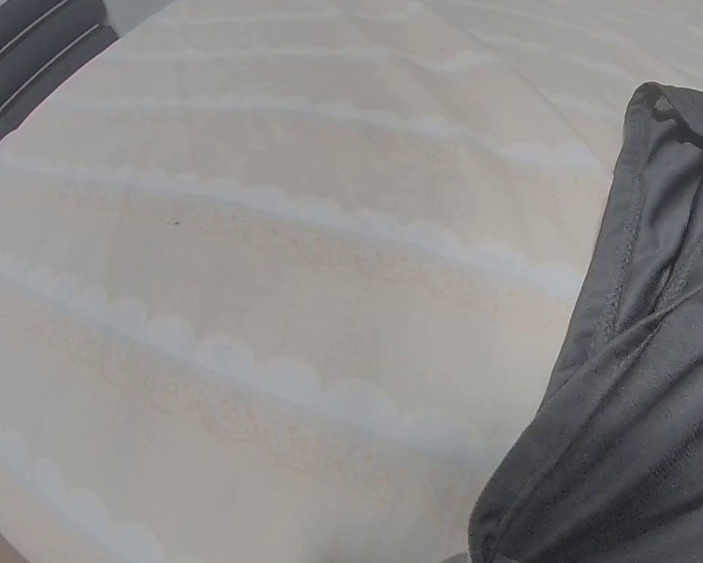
Seen from the camera, the surface at (307, 461) lies at a depth of 4.7 inches.
Measured from the camera, the surface at (355, 196) is 7.2 inches away.
The surface at (566, 155) sits 7.0 inches from the camera.
Between the surface at (640, 442) and the surface at (227, 151), the one closer to the camera is the surface at (640, 442).
Seen from the camera, the surface at (472, 332) lies at a depth of 5.3 inches.
